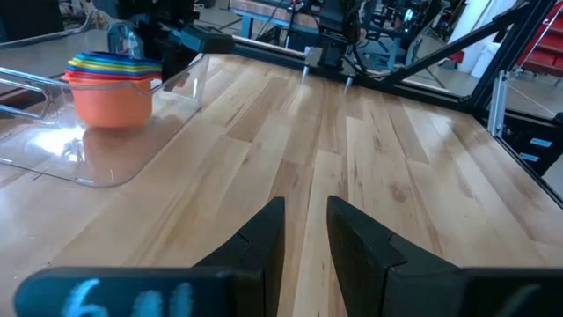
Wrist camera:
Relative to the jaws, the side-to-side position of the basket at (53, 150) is 10.0 in left.
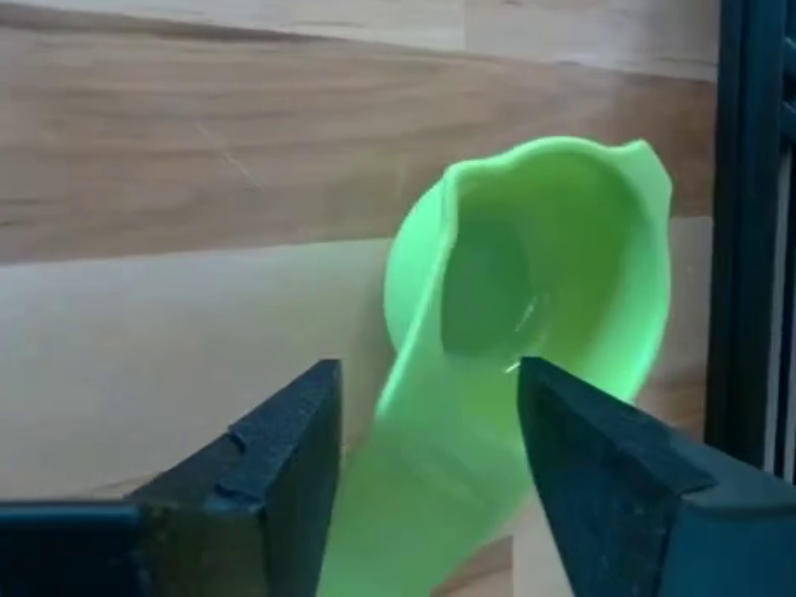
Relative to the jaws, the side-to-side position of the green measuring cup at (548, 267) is 1.3 in right.
